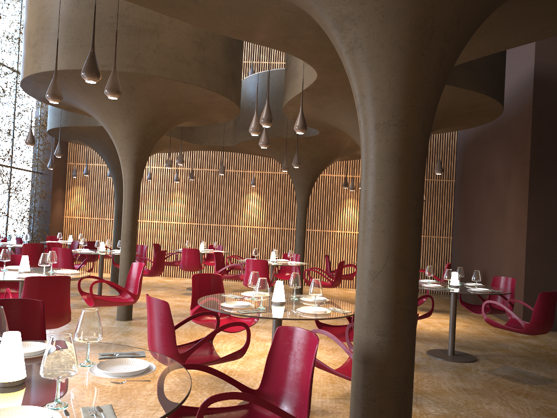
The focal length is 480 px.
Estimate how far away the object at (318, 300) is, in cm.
538.0
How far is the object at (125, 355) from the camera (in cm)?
278.2
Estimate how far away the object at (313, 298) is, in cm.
538.1
